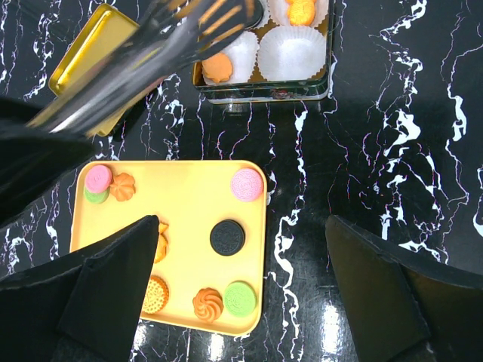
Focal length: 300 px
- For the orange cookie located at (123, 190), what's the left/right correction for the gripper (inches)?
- Left by 7.0 in
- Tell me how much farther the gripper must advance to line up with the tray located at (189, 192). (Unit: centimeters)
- 17.8 cm
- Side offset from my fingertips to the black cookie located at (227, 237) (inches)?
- Left by 0.8 in
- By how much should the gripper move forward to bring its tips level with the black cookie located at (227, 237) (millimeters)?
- 112 mm
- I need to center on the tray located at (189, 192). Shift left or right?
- Left
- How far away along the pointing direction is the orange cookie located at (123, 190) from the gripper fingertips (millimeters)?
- 195 mm
